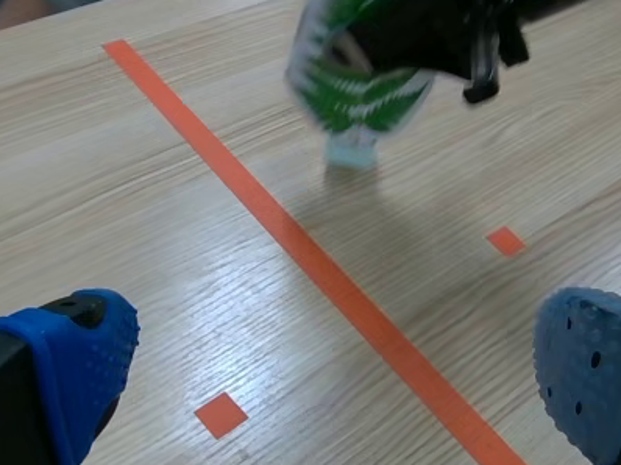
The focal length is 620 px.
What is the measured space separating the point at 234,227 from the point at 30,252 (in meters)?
0.124

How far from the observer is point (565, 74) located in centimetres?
51.5

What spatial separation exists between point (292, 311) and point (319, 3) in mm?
163

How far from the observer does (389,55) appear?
31.4 centimetres

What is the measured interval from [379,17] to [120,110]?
22.4 centimetres

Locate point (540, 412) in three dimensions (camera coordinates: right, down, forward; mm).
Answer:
(121, 95, 319)

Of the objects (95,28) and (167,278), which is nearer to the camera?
(167,278)

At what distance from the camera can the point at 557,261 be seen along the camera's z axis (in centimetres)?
38.7

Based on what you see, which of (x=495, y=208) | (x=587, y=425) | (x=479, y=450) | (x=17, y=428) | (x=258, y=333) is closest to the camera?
(x=17, y=428)

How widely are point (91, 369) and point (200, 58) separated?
1.412ft

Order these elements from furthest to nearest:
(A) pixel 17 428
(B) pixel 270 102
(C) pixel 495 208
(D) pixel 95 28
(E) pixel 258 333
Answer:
(D) pixel 95 28, (B) pixel 270 102, (C) pixel 495 208, (E) pixel 258 333, (A) pixel 17 428

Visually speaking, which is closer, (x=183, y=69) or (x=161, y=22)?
(x=183, y=69)

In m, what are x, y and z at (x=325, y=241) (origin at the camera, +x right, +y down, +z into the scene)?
(0.009, 0.006, 0.384)

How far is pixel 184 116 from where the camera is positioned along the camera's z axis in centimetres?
45.0

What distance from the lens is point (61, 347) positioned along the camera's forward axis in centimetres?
9.1

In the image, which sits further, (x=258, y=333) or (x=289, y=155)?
(x=289, y=155)

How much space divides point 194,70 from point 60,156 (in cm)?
12.9

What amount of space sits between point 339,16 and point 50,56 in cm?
27.4

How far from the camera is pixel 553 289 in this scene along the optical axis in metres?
0.372

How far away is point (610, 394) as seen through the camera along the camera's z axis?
0.321 feet

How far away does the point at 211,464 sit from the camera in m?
0.287

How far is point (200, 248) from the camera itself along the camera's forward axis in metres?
0.373

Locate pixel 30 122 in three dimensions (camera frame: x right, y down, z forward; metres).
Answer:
(-0.198, -0.078, 0.434)
